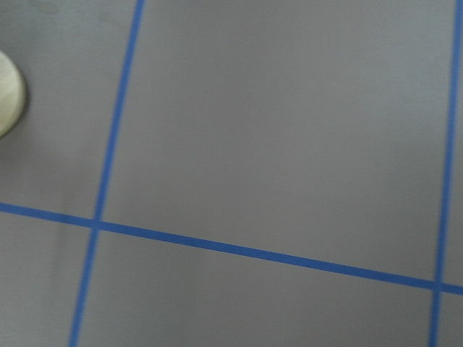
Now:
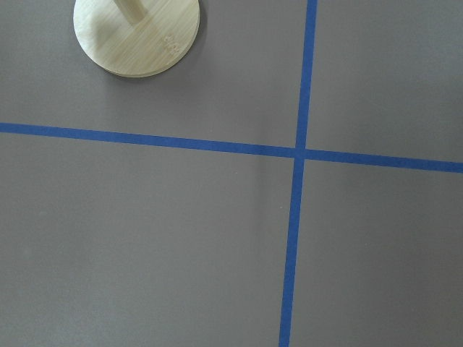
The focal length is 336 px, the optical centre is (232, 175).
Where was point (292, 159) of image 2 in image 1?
[89, 228]
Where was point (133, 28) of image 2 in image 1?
out of view
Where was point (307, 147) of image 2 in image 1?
[101, 220]
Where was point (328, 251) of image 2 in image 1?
[110, 309]
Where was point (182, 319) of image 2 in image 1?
out of view
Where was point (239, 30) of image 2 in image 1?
[57, 115]
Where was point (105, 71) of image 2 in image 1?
out of view
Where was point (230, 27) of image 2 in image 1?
[49, 111]
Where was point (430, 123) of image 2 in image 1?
[205, 206]
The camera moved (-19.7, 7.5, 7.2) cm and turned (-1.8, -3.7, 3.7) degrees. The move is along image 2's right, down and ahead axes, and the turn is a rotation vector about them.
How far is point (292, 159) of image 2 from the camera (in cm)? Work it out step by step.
Same point in image 1: (89, 228)
Lens distortion: small
With the camera's turn undone = (89, 228) rotated by (1.8, 3.7, -3.7) degrees = (118, 224)
Parallax in x = 118 - 292 = -174 px
Pixels from centre = 118 - 232 = -114 px
Depth = (focal length * move right - pixels from centre * move ahead) / parallax = (336 * (-19.7) - (-114) * 7.2) / (-174) = (-6619.2 - (-820.8)) / (-174) = -5798.4 / (-174) = 33.3 cm
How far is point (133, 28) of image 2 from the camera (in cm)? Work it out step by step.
Same point in image 1: out of view, so can't triangulate
Depth: about 34.0 cm
